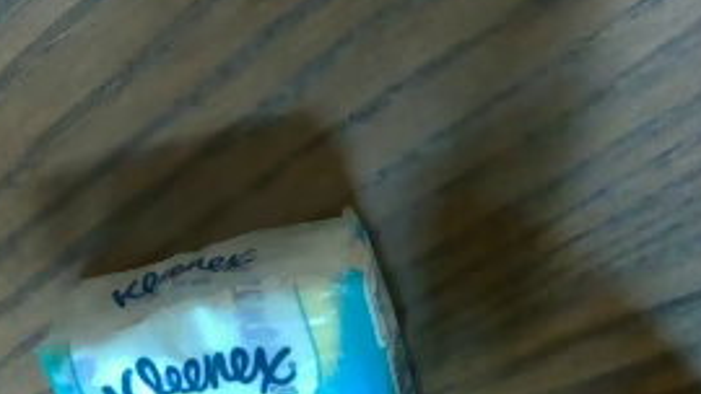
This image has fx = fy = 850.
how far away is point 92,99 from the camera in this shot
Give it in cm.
13.4 cm
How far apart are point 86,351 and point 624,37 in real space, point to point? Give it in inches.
3.7 in
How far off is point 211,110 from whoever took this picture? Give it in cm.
13.6 cm
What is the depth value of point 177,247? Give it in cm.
14.5 cm
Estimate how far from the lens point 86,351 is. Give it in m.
0.121 m
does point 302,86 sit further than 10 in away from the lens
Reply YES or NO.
NO
